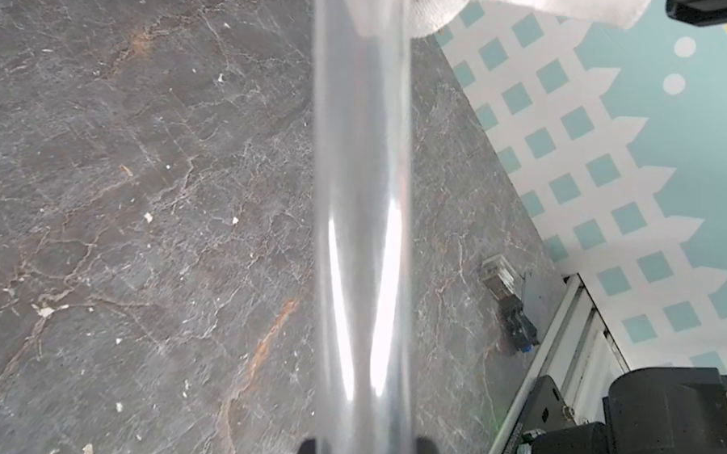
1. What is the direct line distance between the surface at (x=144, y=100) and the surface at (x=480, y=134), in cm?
43.5
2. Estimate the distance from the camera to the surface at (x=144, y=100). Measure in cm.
29.3
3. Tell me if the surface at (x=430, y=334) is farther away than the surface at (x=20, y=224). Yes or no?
yes
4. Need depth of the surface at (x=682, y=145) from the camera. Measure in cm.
58.8
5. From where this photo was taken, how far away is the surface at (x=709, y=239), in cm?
60.3
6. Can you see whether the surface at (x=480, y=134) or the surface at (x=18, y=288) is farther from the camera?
surface at (x=480, y=134)
